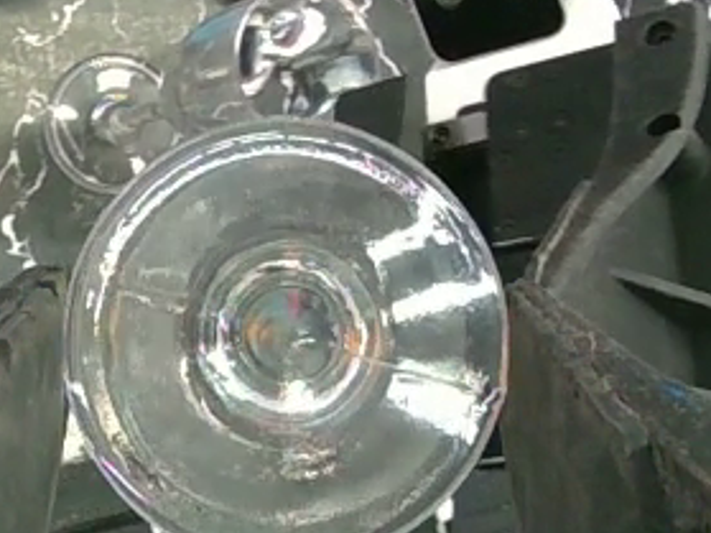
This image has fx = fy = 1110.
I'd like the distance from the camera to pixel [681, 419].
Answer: Approx. 9.7 cm
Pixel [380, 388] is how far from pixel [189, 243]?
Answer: Approx. 3.0 cm
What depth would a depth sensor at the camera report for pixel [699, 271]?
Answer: Approx. 24.5 cm
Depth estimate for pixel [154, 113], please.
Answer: Approx. 52.7 cm
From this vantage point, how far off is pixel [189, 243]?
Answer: Approx. 13.9 cm
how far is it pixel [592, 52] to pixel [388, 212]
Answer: Approx. 15.4 cm
